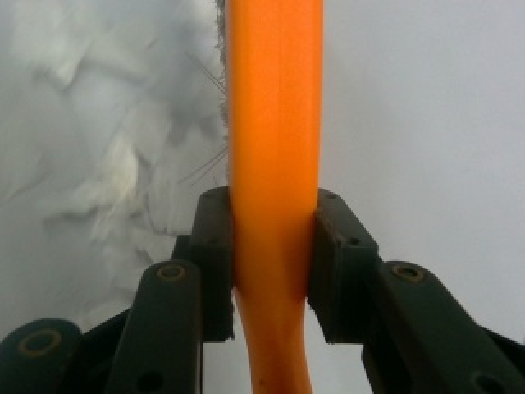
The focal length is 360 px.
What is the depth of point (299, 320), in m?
0.10
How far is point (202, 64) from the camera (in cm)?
19.4
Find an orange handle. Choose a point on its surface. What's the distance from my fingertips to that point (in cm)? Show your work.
Where the fingertips would meet: pixel (263, 217), depth ≈ 11.2 cm
Orange handle: pixel (273, 28), depth ≈ 7.8 cm
Forward = object depth - fingertip depth = 7.8 - 11.2 = -3.4 cm
Right of the fingertips ≈ -0.1 cm
Down from the fingertips ≈ -4.3 cm
Straight-line distance = √(forward² + right² + down²) = √((-3.4)² + (-0.1)² + (-4.3)²) = 5.5 cm
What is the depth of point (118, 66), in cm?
18.7
